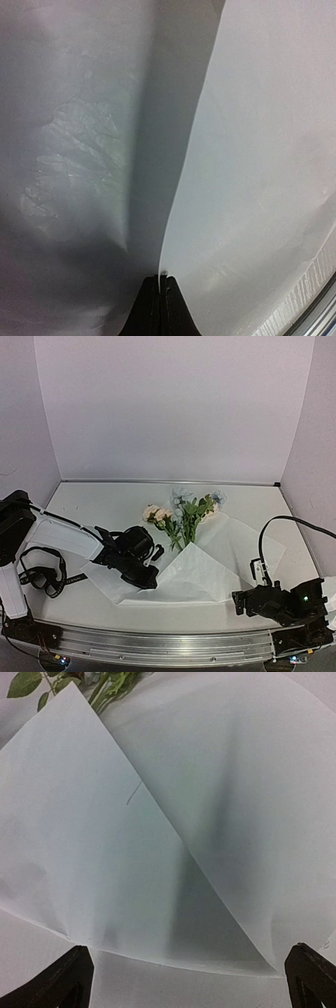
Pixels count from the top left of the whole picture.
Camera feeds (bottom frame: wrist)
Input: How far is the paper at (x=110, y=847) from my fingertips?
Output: 0.107 metres.
